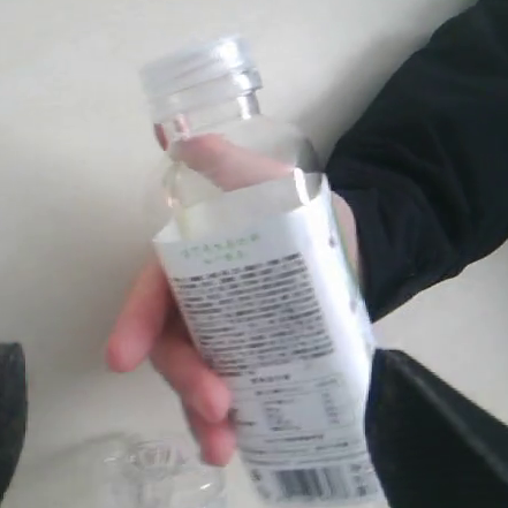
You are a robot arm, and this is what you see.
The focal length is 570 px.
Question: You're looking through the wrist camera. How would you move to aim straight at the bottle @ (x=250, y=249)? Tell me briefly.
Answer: Translate 1.4 cm right and 0.9 cm up.

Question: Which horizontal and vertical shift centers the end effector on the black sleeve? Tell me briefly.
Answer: Translate 14.6 cm right and 0.0 cm up.

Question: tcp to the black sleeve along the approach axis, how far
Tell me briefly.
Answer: Still 22.3 cm.

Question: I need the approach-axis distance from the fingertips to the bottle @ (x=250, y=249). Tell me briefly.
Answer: Estimated 5.4 cm.

